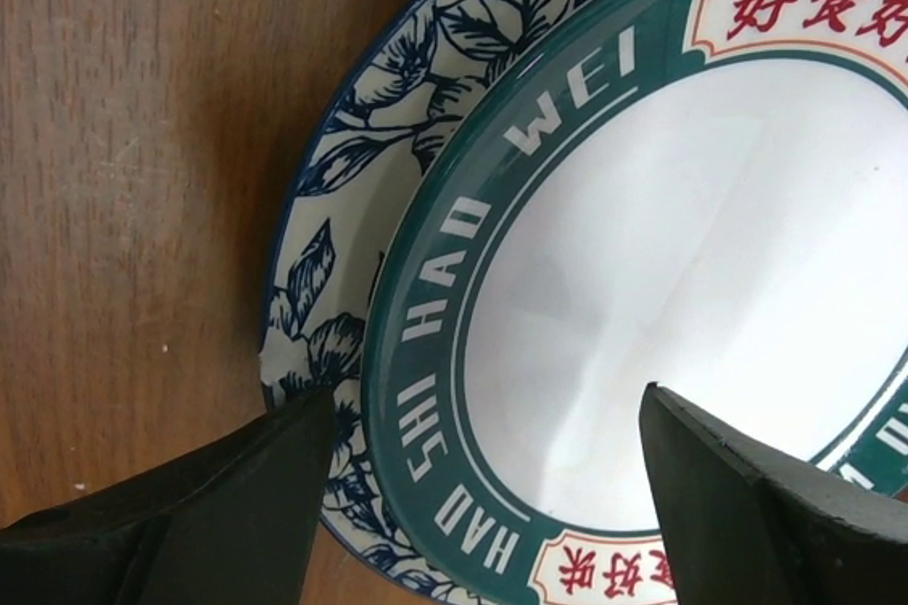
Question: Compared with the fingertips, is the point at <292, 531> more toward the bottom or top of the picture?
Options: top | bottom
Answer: bottom

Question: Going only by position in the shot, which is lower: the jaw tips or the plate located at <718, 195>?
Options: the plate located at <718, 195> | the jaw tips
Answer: the jaw tips

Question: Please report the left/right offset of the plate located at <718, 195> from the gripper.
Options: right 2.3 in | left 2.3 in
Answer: right 2.3 in

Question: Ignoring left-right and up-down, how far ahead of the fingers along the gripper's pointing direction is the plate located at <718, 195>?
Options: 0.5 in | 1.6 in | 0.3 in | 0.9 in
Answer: 1.6 in

